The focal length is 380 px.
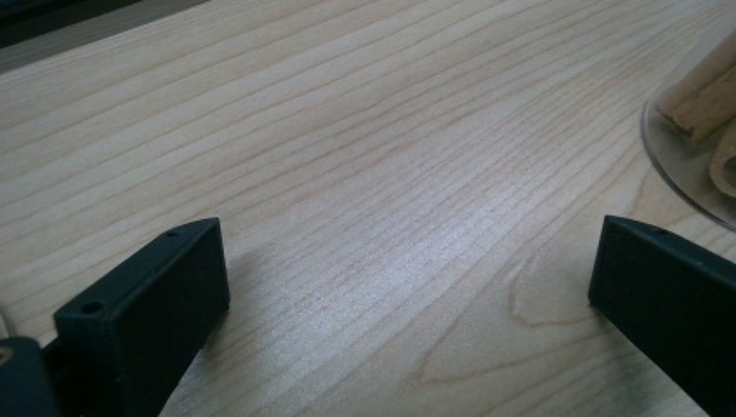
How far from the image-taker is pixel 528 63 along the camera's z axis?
134 mm

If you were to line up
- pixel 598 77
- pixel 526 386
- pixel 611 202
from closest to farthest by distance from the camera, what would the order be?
pixel 526 386 < pixel 611 202 < pixel 598 77

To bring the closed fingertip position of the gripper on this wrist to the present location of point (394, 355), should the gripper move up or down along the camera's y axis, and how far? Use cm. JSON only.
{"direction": "down", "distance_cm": 2.8}

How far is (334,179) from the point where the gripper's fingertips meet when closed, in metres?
0.026

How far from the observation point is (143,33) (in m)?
0.141

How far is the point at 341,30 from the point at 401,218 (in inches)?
3.14

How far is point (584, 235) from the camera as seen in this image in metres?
0.105

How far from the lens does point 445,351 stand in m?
0.092

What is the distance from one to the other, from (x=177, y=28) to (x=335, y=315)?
124mm

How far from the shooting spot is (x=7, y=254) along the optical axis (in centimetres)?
10.4

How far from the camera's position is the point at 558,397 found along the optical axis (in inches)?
3.45

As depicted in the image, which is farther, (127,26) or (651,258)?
(127,26)

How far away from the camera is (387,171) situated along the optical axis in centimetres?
11.5

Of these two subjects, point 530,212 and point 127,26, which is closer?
point 530,212

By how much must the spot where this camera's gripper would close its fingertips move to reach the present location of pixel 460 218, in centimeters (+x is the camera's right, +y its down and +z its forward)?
(1.7, -0.5, -0.5)

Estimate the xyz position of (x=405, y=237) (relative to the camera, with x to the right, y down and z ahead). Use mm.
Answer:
(10, 8, 106)

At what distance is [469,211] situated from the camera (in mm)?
109

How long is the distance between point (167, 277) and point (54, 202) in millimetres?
76

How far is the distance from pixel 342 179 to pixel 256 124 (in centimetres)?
3.6

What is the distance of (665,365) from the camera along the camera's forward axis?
0.226 ft

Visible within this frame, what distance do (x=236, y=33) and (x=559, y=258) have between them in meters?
0.135

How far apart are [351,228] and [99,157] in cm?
8.3

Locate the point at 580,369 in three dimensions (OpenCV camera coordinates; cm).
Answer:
(5.1, 3.9, 9.0)

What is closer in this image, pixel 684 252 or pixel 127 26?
pixel 684 252

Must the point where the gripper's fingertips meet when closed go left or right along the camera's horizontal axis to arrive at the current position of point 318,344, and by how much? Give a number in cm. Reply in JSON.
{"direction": "left", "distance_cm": 2.2}

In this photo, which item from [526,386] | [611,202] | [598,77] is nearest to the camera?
[526,386]

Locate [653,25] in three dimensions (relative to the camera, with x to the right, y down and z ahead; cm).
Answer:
(10.8, -7.0, 14.2)
